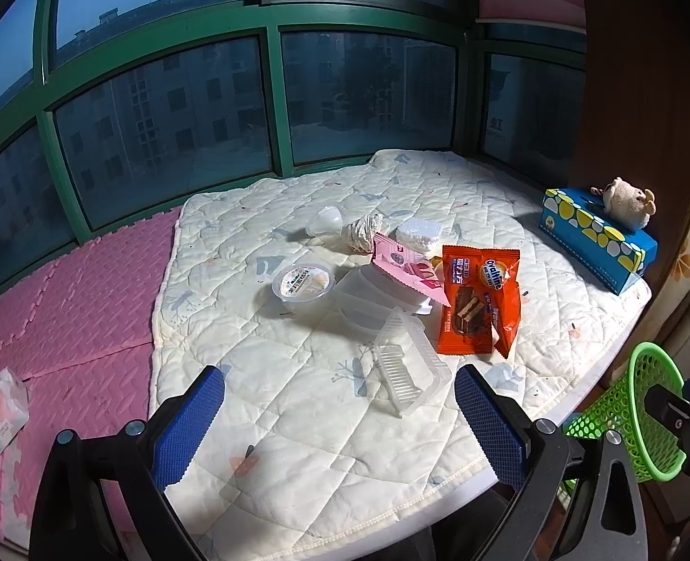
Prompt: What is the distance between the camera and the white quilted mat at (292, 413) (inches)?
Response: About 9 in

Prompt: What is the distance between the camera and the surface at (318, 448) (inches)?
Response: About 8 in

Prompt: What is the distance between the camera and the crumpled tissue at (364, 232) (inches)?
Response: About 15 in

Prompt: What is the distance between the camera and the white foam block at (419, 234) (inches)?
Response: About 16 in

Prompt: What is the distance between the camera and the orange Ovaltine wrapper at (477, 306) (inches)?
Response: About 11 in

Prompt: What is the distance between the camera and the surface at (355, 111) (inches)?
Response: About 27 in

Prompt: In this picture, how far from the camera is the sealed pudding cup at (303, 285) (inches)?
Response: About 13 in

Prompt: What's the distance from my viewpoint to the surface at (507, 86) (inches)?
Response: About 26 in

